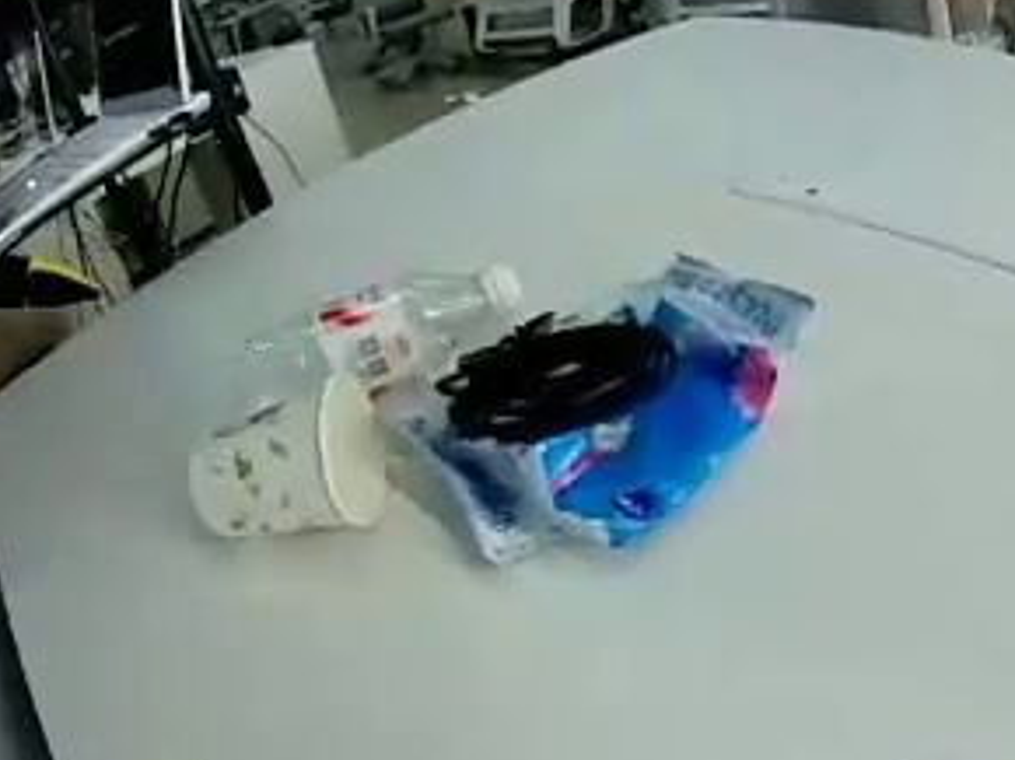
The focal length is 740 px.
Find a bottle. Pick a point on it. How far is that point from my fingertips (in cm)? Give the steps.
Where the fingertips would meet: at (601, 755), depth ≈ 12.8 cm
Bottle: at (400, 330), depth ≈ 39.0 cm
Ahead = object depth - fingertip depth = 39.0 - 12.8 = 26.2 cm
Right of the fingertips ≈ -8.6 cm
Down from the fingertips ≈ -12.1 cm
Distance = √(ahead² + right² + down²) = √(26.2² + (-8.6)² + (-12.1)²) = 30.1 cm
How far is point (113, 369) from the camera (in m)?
0.544
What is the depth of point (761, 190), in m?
0.525
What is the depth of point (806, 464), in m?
0.318
